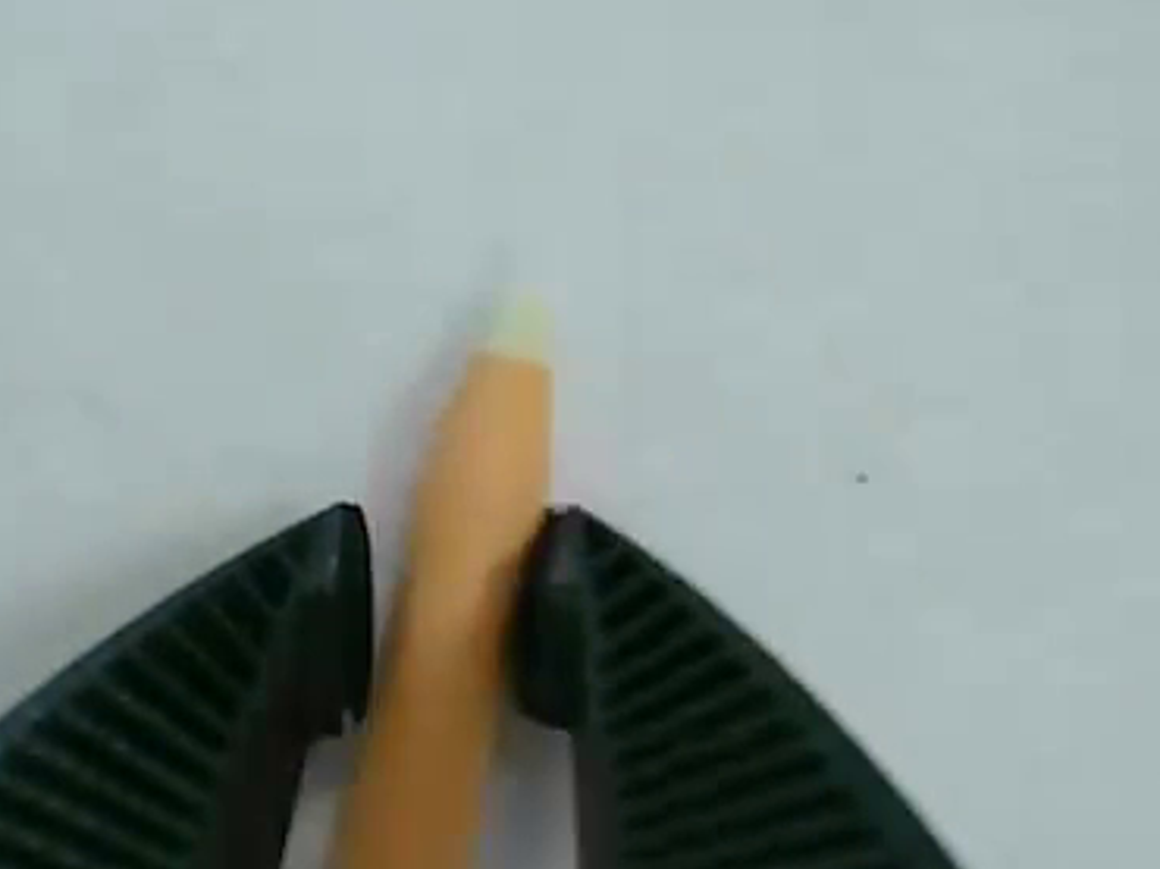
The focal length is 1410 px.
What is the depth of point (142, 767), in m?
0.10
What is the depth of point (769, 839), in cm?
9.0
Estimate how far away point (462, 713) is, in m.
0.13
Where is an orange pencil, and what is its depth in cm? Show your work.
Position in the image: (465, 525)
Edge pixels: (378, 687), (498, 712)
Span in the image = sqrt((498 - 378)**2 + (712 - 687)**2) = 123 px
Actual span ~ 1.1 cm
Depth = focal length * actual span / span in the image = 1410 * 1.1 / 123 = 12.6 cm
